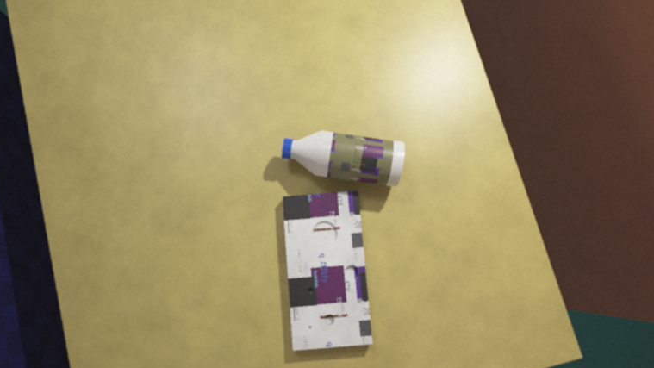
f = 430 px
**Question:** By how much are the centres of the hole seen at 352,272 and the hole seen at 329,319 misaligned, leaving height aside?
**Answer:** 7.2 centimetres

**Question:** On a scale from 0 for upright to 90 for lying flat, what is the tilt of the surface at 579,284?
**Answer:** 0 deg

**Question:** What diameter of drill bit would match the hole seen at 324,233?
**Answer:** 3.6 centimetres

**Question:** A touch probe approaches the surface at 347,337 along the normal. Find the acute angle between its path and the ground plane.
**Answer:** 90 deg

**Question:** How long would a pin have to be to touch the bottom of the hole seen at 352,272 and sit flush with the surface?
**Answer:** 0.6 centimetres

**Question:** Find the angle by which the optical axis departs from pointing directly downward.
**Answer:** 12 deg

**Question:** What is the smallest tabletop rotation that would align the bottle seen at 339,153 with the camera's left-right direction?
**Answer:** 8 deg

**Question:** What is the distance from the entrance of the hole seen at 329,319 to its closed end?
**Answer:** 0.7 centimetres

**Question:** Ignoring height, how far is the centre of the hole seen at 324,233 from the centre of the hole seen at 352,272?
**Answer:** 6.7 centimetres

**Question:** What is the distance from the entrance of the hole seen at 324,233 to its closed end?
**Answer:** 0.3 centimetres

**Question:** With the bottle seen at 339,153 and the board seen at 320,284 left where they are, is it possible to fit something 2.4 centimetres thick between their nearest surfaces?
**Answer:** No

